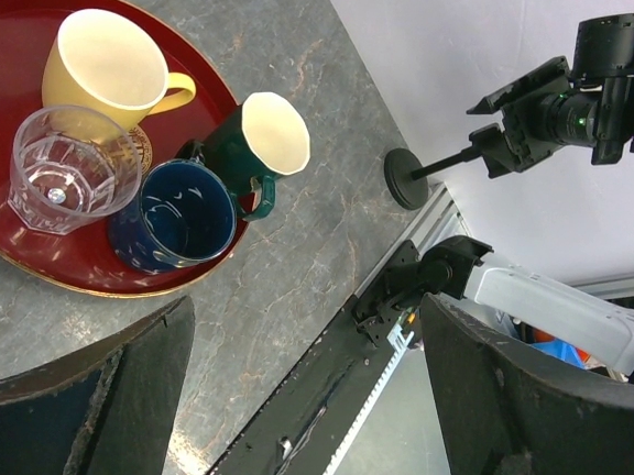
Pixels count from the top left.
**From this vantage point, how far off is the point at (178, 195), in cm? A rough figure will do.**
41 cm

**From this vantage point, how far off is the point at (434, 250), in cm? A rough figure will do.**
57 cm

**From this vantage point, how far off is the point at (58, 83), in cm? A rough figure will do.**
31 cm

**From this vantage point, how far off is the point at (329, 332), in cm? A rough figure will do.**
55 cm

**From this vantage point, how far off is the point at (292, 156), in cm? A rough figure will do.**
42 cm

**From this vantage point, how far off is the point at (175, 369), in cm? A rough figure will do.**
13 cm

